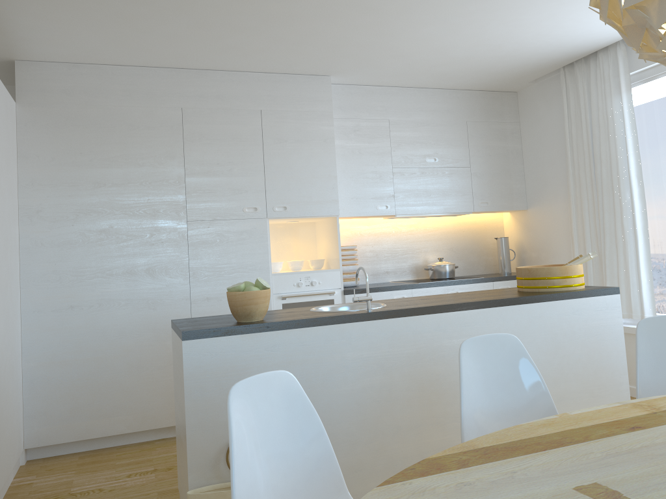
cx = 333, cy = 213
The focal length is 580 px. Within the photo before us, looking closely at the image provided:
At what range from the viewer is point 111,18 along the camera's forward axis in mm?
3390

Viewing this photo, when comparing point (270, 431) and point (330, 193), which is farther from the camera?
point (330, 193)

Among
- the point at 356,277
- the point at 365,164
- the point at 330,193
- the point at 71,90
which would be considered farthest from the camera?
the point at 365,164

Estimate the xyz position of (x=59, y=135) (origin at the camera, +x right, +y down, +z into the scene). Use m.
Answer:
(-1.90, -0.54, 3.99)

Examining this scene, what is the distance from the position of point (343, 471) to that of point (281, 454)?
1.10 meters

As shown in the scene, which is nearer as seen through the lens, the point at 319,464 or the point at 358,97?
the point at 319,464

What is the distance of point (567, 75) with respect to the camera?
489cm

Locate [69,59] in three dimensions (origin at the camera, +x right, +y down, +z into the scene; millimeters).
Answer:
(-1827, -1069, 3997)

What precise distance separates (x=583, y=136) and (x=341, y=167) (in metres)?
2.00

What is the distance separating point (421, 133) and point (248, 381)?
391cm

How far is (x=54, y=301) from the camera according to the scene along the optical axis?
3887 mm

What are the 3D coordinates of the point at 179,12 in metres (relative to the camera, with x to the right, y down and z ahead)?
(-0.90, -1.18, 3.37)

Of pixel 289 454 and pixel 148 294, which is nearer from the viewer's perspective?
pixel 289 454

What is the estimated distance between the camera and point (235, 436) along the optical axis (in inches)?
59.5

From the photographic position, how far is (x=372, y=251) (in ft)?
17.6

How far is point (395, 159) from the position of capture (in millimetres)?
5089

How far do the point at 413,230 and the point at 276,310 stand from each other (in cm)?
266

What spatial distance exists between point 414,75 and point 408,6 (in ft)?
4.63

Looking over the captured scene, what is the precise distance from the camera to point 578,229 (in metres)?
4.82

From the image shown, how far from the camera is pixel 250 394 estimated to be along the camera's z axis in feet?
5.29

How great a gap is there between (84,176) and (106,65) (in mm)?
819

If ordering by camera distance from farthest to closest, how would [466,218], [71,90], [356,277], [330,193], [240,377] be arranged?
[466,218] → [330,193] → [71,90] → [356,277] → [240,377]

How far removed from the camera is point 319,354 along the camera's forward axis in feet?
8.60
